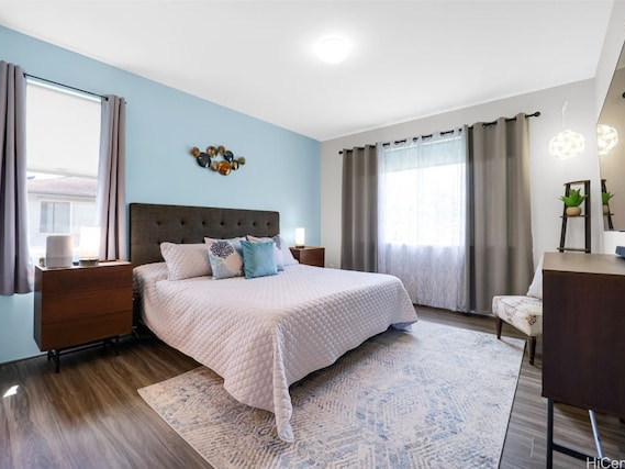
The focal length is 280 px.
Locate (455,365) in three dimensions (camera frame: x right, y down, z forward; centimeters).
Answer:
(113, 103, 218)

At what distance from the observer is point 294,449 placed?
1380 mm

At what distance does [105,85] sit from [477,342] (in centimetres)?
424

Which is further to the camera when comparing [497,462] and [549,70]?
[549,70]

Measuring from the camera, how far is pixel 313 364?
1.85 meters

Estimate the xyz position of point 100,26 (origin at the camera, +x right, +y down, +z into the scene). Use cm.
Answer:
(-162, -159, 225)

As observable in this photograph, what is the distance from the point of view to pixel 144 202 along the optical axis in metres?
3.03

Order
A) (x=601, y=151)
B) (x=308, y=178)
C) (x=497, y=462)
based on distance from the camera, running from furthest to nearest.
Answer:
(x=308, y=178) → (x=601, y=151) → (x=497, y=462)

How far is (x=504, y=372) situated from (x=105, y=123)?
3.94 metres

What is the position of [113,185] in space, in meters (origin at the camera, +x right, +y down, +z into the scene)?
(-1.82, -0.46, 2.70)

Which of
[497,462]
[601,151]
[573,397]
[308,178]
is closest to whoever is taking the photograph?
[573,397]

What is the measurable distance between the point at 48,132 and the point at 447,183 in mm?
4144

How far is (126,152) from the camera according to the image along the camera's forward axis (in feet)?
9.43

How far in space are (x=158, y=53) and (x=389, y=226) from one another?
3334 millimetres

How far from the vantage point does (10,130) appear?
221cm

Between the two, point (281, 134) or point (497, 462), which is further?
point (281, 134)

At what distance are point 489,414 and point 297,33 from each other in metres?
2.93

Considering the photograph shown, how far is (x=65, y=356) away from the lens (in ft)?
8.08

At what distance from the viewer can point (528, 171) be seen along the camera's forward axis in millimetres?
3066

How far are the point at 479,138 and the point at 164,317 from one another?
384cm

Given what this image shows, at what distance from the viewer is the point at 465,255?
3.42 metres

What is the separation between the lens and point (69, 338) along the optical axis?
2.21 meters

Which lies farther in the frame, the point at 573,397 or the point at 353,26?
the point at 353,26
